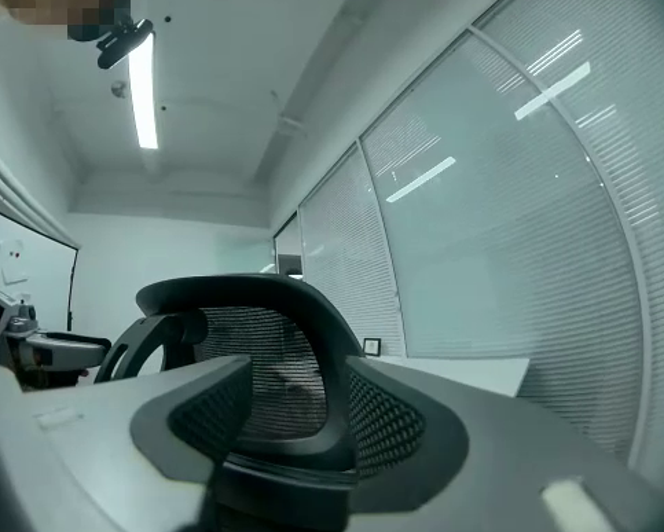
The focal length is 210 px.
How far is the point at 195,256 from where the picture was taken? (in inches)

95.1 inches

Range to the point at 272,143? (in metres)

2.600 metres

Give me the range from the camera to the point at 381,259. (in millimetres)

1332 millimetres

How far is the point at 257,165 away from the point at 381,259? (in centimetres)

249.3 centimetres

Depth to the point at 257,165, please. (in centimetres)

278.0 centimetres

